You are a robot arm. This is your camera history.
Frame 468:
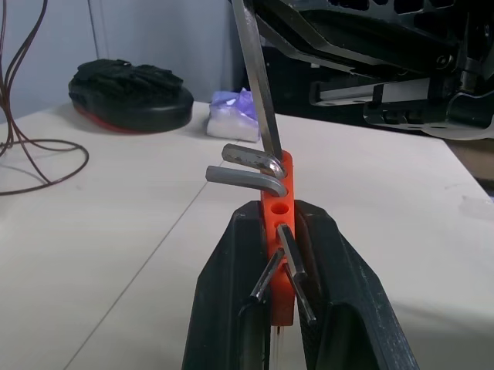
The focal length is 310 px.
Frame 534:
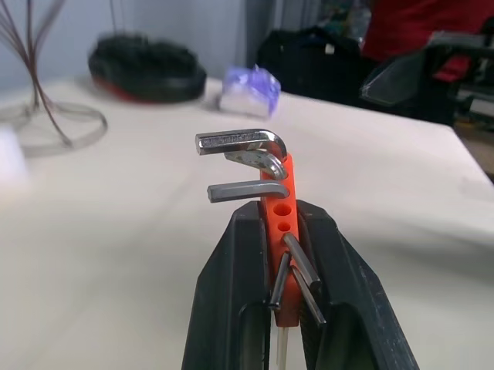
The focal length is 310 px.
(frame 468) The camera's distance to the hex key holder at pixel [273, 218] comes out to 7.7 centimeters.
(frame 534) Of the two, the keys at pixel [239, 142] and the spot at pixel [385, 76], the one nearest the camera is the keys at pixel [239, 142].
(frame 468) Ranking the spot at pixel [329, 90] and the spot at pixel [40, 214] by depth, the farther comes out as the spot at pixel [40, 214].
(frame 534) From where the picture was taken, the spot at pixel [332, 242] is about 7.2 centimeters away.
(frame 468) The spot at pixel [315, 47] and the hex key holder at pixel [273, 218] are 4.9 centimeters apart.
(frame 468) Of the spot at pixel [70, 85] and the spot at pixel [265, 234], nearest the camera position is the spot at pixel [265, 234].
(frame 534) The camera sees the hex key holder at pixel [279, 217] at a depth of 7.8 centimeters.
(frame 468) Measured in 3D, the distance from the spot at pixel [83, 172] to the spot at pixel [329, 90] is 35.5 centimeters.
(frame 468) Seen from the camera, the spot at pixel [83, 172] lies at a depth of 39.4 centimeters.
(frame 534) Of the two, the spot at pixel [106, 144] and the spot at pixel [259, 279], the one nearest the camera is the spot at pixel [259, 279].
